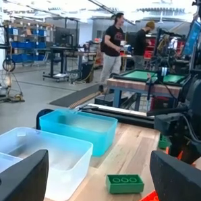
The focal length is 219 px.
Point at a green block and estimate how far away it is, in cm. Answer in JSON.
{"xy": [124, 182], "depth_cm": 39.5}
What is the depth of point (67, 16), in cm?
455.7
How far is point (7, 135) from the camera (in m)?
0.460
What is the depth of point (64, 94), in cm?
429.4
